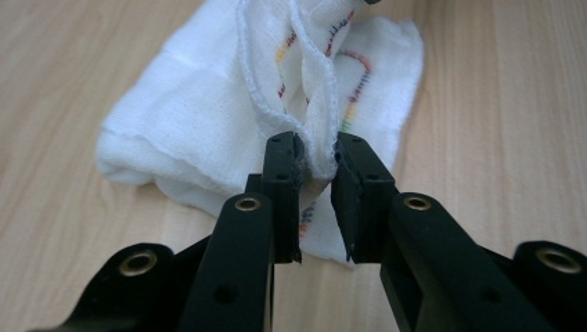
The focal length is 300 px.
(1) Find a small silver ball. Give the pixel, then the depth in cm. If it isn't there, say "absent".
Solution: absent
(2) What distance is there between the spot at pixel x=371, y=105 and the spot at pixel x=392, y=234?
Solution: ~9.8 cm
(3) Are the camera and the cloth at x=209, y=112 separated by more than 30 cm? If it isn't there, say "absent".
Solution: No
